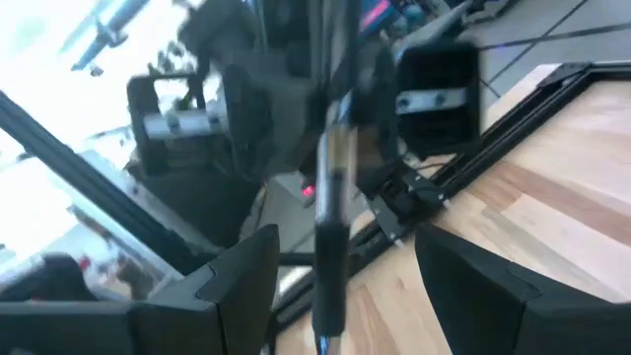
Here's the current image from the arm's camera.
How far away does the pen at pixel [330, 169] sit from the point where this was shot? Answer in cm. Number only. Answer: 9.2
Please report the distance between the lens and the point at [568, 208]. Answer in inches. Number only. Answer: 15.2
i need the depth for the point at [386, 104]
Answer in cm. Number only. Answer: 15.8
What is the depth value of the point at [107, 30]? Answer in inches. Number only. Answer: 110.8
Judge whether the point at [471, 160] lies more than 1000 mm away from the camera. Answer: No
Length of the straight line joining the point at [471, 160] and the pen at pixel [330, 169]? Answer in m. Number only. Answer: 0.556
